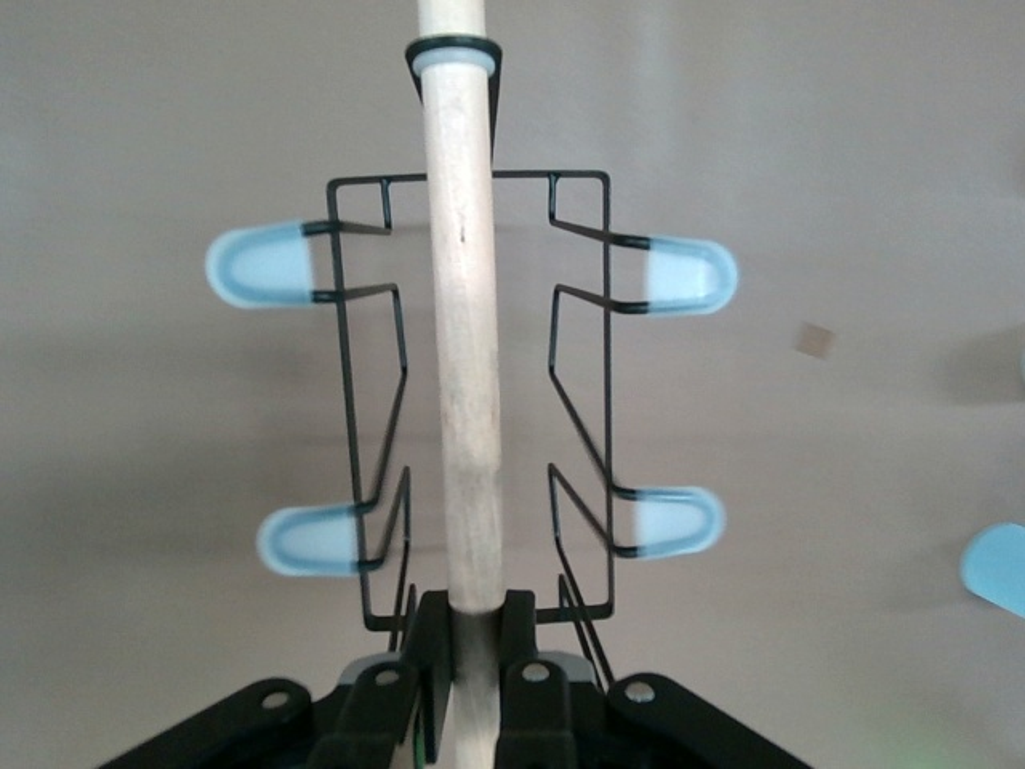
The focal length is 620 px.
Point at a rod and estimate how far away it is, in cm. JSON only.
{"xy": [457, 128], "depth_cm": 12.6}
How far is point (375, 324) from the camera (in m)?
0.445
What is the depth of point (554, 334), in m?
0.464
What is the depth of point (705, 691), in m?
0.556
